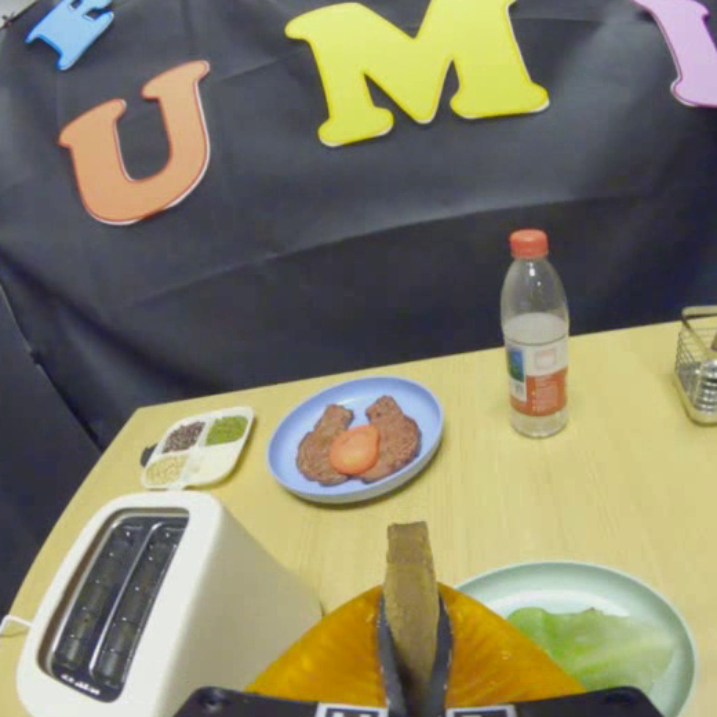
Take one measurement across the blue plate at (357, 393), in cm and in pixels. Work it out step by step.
True span ≈ 20.2 cm
Edge pixels: (269, 462), (443, 418)
Span in the image = √((443 - 269)² + (462 - 418)²) = 179 px
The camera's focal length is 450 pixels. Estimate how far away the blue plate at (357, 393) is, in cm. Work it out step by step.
Depth = focal length × true span / span in the image = 450 × 20.2 / 179 = 50.8 cm
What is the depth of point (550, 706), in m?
0.061
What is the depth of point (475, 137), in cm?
55.5
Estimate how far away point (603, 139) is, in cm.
54.1
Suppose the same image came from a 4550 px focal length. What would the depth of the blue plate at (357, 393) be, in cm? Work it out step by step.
Depth = focal length × true span / span in the image = 4550 × 20.2 / 179 = 513.5 cm
